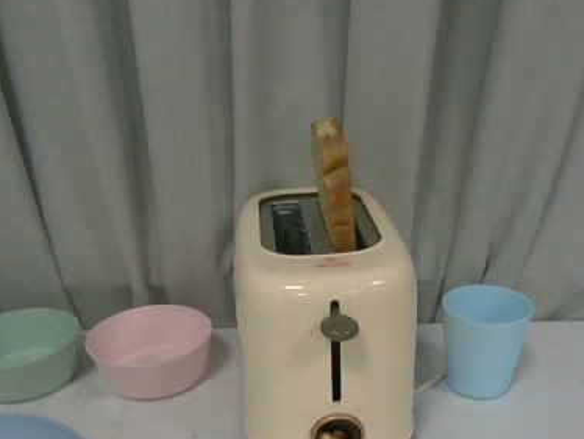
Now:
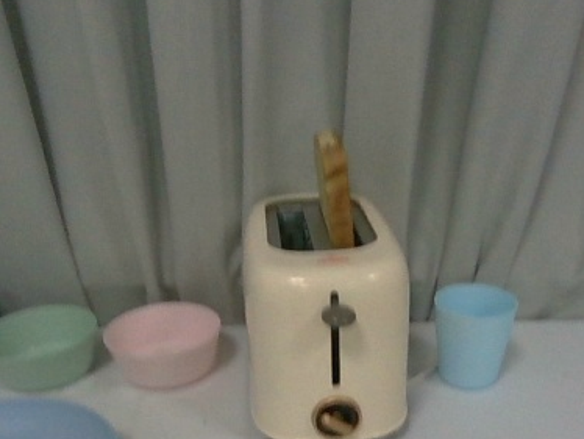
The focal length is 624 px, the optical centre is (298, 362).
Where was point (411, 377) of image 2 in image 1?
[417, 387]
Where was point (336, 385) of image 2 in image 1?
[337, 401]
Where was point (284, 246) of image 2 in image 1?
[280, 247]
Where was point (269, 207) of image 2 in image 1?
[263, 203]
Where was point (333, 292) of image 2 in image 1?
[333, 301]
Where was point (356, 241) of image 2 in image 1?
[358, 242]
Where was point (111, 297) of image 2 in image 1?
[95, 298]
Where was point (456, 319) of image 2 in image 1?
[466, 324]
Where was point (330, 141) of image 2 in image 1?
[329, 131]
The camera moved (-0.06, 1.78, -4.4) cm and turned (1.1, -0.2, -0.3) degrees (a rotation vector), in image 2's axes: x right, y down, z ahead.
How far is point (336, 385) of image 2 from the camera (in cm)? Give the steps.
In image 1: (337, 401)
Lens distortion: small
Without the rotation = (337, 401) rotated by (-1.1, 0.2, 0.3) degrees = (339, 413)
Disparity in y = 413 - 385 = 28 px
Pixels from centre = 413 - 362 = 51 px
Depth = (focal length · move down - pixels from centre · move ahead) / disparity = (624 · 1.78 - 51 · (-4.4)) / 28 = (1110.72 - (-224.4)) / 28 = 1335.12 / 28 = 47.7 cm
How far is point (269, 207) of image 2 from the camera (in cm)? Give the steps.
In image 1: (263, 203)
Lens distortion: small
Without the rotation = (263, 203) rotated by (-1.1, 0.2, 0.3) degrees = (266, 216)
Disparity in y = 216 - 207 = 9 px, too small to triangulate
Estimated depth ≈ 60.3 cm
